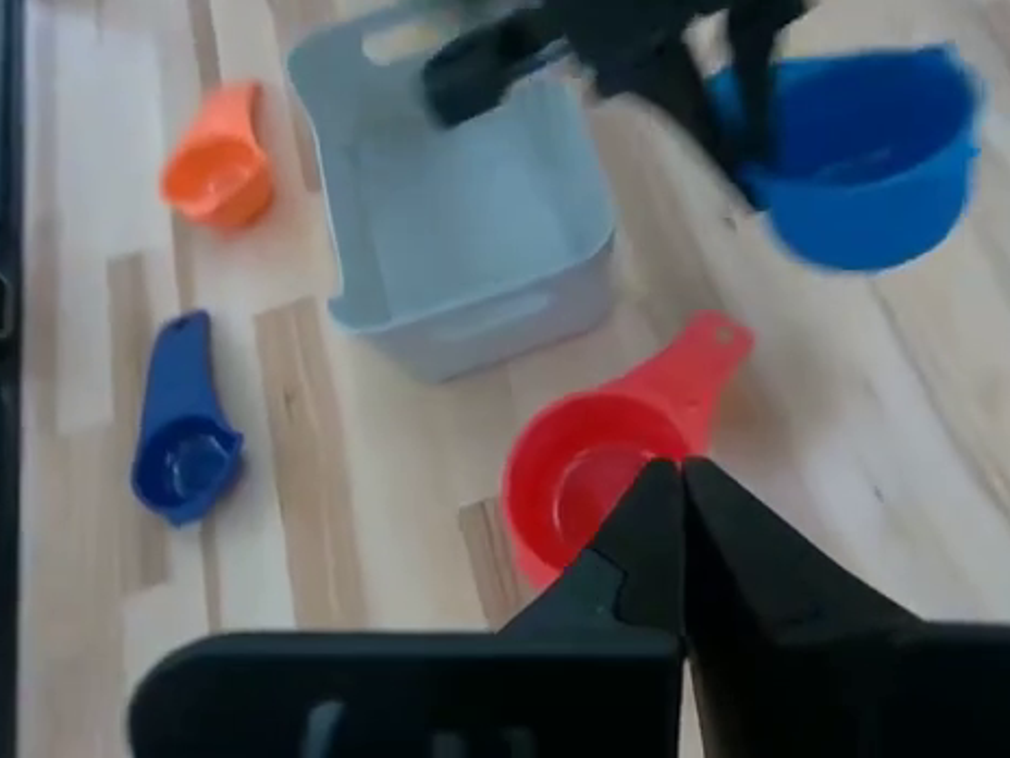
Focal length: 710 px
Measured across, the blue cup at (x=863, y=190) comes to 7.5 centimetres.
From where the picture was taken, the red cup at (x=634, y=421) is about 32.7 centimetres away.
